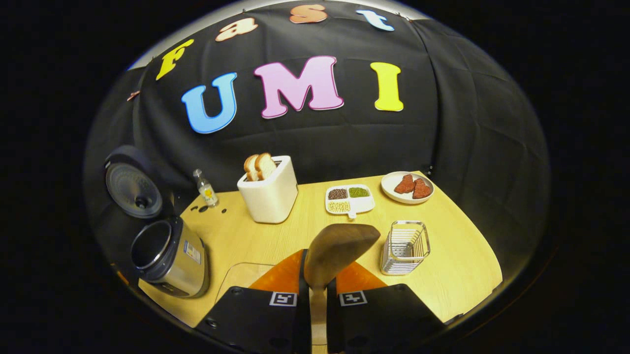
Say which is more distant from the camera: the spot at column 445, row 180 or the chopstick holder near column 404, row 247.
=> spot at column 445, row 180
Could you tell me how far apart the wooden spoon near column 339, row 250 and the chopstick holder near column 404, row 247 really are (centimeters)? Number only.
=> 32.7
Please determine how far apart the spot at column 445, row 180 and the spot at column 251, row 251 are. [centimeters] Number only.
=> 102.8
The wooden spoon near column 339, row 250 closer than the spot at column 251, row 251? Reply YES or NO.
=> YES
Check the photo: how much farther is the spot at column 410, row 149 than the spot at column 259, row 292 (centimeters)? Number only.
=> 67.2
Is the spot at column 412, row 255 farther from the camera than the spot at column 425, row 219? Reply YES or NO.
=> NO
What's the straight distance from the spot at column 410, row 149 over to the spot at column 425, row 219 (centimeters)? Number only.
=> 52.3
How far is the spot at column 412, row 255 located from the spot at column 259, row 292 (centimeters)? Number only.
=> 33.2
